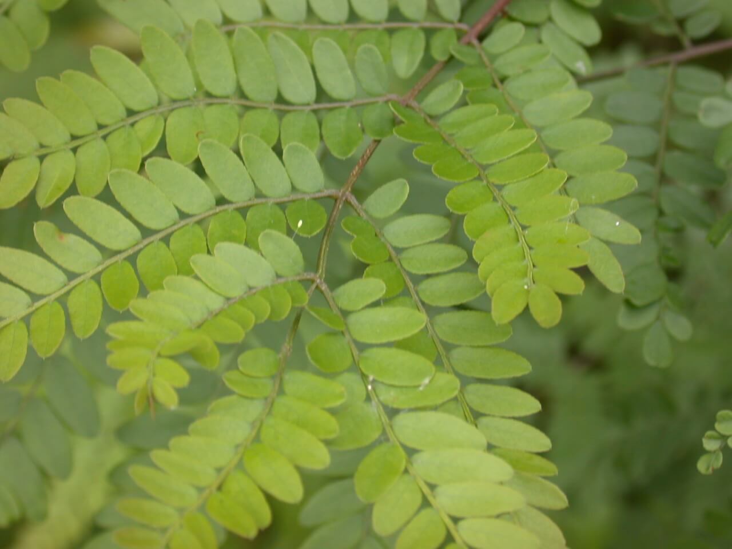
Need the leaf stem located at (201, 102)'s length. (in mm) Just the number. -> 78
What is the length of the green leaflet located at (436, 431) at its widest or tallest, whichever is longer? (in mm) Just the number. -> 16
What's the depth to the leaf stem located at (201, 102)? (in mm) Just the number. -> 192
What's the depth of the green leaflet located at (436, 431) in this frame? (in mm) Just the number. -> 162
